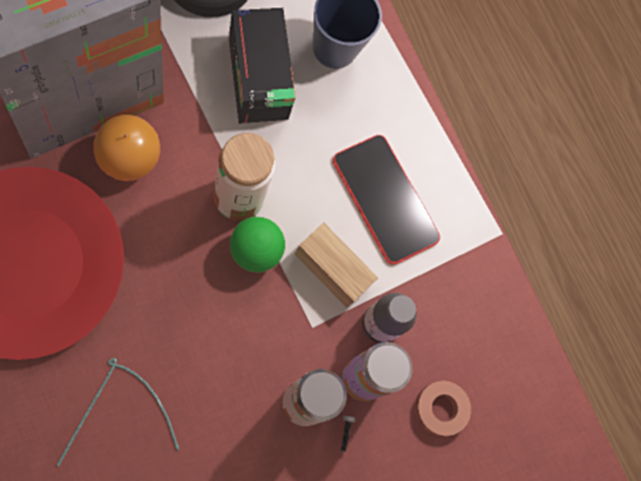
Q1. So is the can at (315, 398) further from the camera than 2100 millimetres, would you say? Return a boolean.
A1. false

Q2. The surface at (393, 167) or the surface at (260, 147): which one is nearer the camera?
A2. surface at (260, 147)

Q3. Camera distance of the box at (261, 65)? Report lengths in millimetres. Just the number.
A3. 1074

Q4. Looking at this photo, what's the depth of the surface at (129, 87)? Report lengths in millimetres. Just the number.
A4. 1023

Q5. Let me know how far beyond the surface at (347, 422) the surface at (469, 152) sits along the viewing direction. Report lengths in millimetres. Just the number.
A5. 830

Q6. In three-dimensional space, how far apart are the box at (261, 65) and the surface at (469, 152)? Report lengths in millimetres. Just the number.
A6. 891

